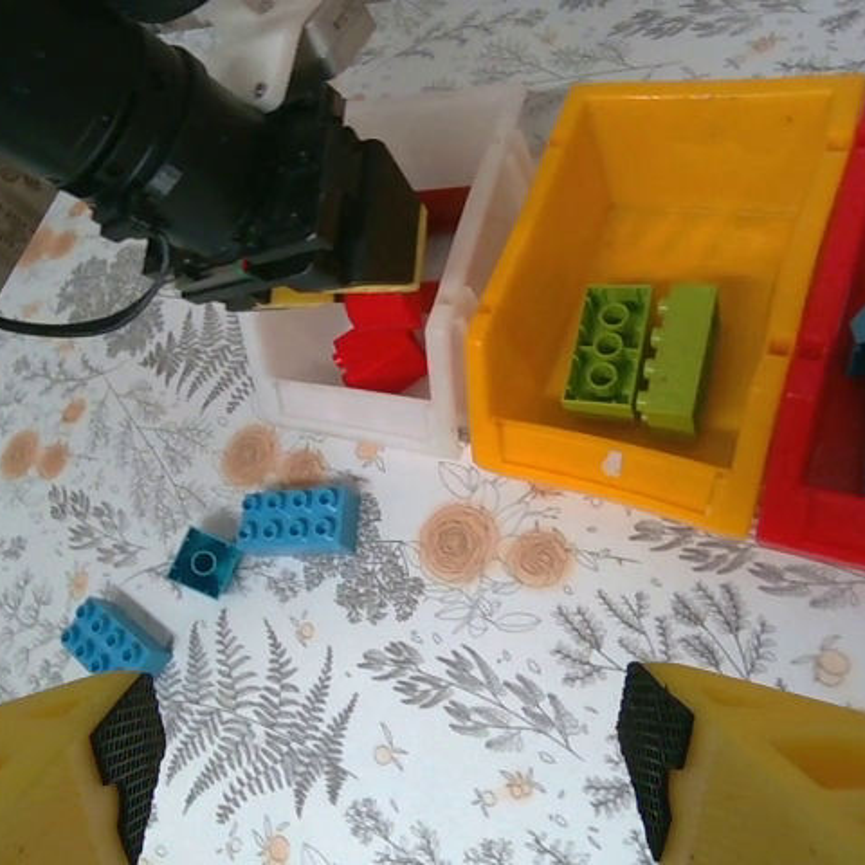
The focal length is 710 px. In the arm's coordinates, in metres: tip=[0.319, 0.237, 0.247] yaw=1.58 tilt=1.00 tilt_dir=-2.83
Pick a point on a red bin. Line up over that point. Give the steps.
Red bin: pixel (846, 530)
Spot straight below the gripper: (636, 765)
Offset right in the picture ≈ 0.090 m
Offset up in the picture ≈ 0.069 m
Picture right, in the arm's axes = (cos(yaw), sin(yaw)) = (cos(1.58), sin(1.58)) = (-0.009, 1.000)
Picture up, in the arm's axes = (-sin(yaw), cos(yaw)) = (-1.000, -0.009)
Move = offset right · picture right + offset up · picture up = 0.090 · (-0.009, 1.000) + 0.069 · (-1.000, -0.009) = (-0.070, 0.089) m
Goal = tip + move = (0.319, 0.237) + (-0.070, 0.089) = (0.249, 0.326) m
Distance to move = √((-0.070)² + 0.089²) = 0.113 m
Lined up to begin with (within 0.02 m)? 0.113 ≥ 0.02, so no
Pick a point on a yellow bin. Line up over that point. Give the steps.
Yellow bin: pixel (593, 489)
Spot straight below the gripper: (636, 765)
Offset right in the picture ≈ 0.006 m (measured in the arm's xy plane; from this camera angle, the point appears left of the landing spot)
Offset up in the picture ≈ 0.104 m
Picture right, in the arm's axes = (cos(yaw), sin(yaw)) = (cos(1.58), sin(1.58)) = (-0.009, 1.000)
Picture up, in the arm's axes = (-sin(yaw), cos(yaw)) = (-1.000, -0.009)
Move = offset right · picture right + offset up · picture up = 0.006 · (-0.009, 1.000) + 0.104 · (-1.000, -0.009) = (-0.104, 0.005) m
Goal = tip + move = (0.319, 0.237) + (-0.104, 0.005) = (0.215, 0.242) m
Distance to move = √((-0.104)² + 0.005²) = 0.104 m
Lined up to begin with (within 0.02 m)? 0.104 ≥ 0.02, so no
